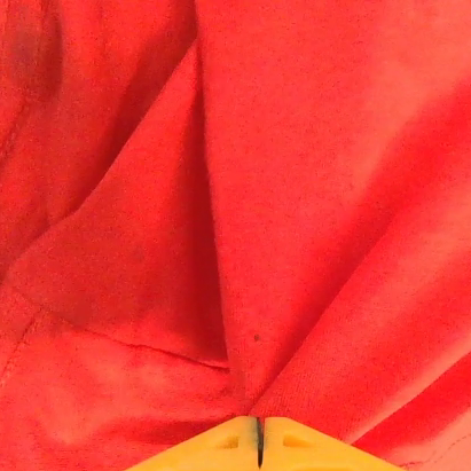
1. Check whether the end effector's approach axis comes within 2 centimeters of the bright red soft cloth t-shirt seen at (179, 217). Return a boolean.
False
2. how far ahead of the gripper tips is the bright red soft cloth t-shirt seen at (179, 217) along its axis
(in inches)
Approximately 1.8 inches.
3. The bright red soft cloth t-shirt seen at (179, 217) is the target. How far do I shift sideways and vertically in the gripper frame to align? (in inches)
Left 0.9 inches, up 1.3 inches.
